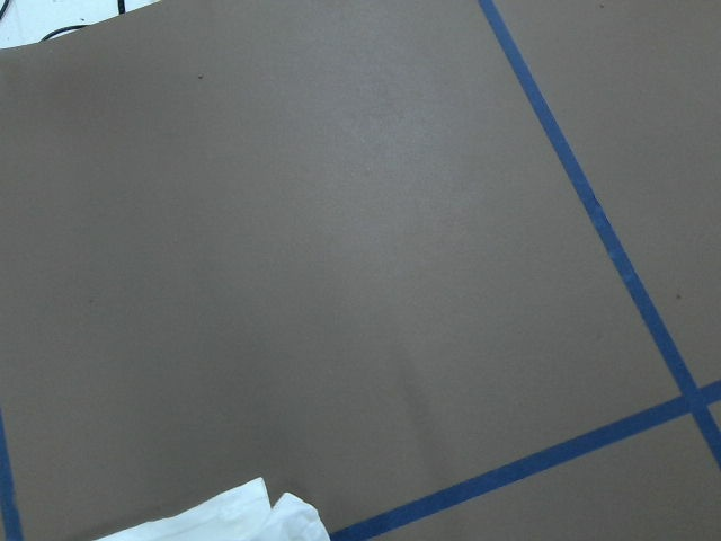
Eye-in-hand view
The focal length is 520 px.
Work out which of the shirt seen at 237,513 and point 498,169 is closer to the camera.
the shirt seen at 237,513
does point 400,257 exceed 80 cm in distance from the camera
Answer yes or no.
no
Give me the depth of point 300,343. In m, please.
0.322 m
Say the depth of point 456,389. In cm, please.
30.8 cm
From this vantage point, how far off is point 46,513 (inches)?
11.9 in
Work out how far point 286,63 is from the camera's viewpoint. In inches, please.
14.9 in
